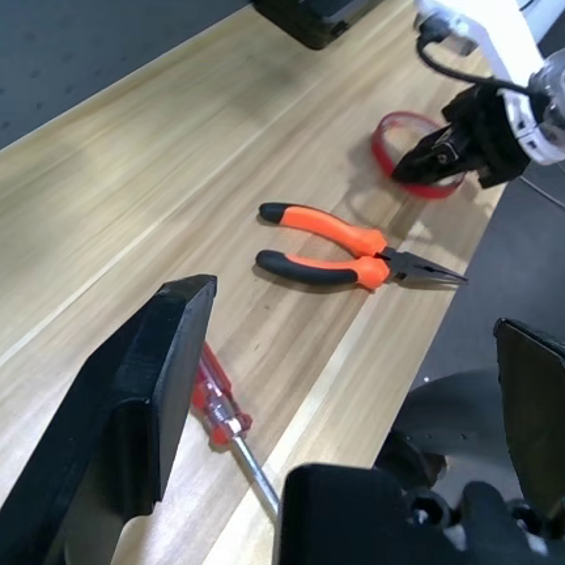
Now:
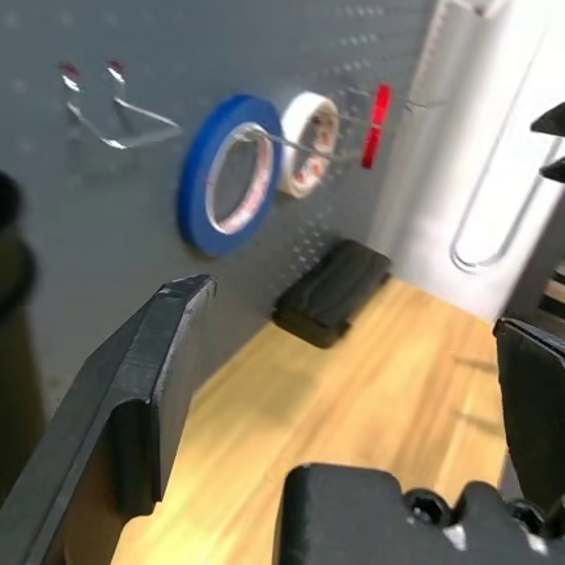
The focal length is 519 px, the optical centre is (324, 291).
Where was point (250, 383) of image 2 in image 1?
[218, 68]
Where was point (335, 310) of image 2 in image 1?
[331, 0]
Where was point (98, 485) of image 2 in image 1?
on the gripper
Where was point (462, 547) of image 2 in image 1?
on the gripper
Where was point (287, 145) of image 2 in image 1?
out of view
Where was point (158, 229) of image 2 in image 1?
out of view
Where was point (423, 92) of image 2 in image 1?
out of view
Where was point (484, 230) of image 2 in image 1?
out of view
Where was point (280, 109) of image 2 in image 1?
out of view
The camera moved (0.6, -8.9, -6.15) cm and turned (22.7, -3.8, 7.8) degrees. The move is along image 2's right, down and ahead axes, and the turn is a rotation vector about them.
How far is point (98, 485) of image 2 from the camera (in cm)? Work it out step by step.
Same point in image 1: it moves with the camera, so can't triangulate
Depth ≈ 7.4 cm
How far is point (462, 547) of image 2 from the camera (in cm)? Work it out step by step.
Same point in image 1: it moves with the camera, so can't triangulate
Depth ≈ 5.7 cm
